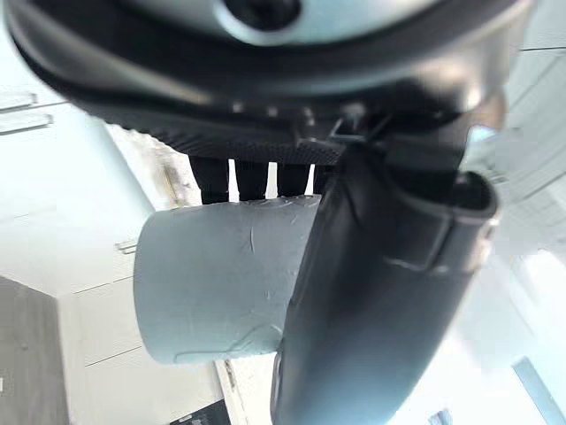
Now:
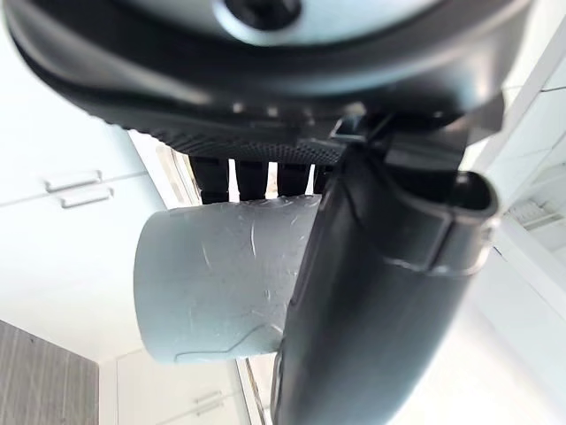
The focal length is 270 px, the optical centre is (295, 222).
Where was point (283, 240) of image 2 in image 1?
moved
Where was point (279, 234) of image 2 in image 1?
moved
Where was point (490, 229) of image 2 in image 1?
on the gripper
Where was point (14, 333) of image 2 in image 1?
out of view
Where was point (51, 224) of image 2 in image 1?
out of view
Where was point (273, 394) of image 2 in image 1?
on the gripper
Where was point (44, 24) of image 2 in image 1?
on the gripper
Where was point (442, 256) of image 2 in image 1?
on the gripper
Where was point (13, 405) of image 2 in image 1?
out of view
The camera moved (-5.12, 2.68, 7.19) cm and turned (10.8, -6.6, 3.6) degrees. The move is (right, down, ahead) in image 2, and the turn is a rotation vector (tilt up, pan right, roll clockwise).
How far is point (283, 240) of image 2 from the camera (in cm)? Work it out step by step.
Match in image 1: it moved, so can't triangulate
Estimated depth ≈ 9.9 cm
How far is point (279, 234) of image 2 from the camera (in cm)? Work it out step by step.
Match in image 1: it moved, so can't triangulate
Estimated depth ≈ 10.0 cm
